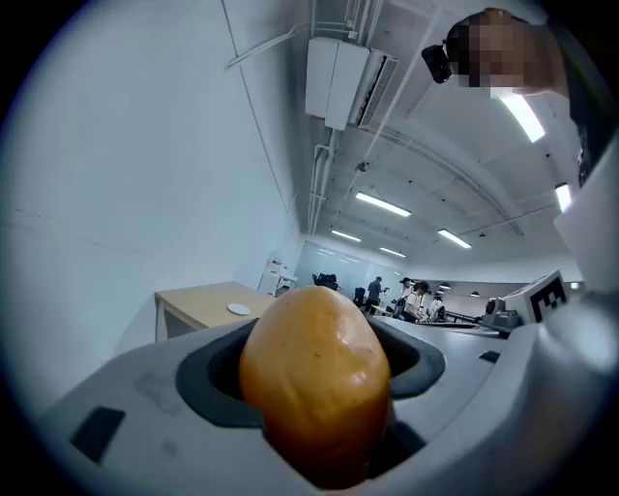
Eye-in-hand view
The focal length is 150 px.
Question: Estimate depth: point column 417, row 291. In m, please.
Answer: 2.20

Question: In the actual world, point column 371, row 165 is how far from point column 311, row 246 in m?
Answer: 3.53

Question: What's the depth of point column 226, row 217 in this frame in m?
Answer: 1.06

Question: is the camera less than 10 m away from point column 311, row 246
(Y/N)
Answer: Y

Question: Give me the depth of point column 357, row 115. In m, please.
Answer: 1.19

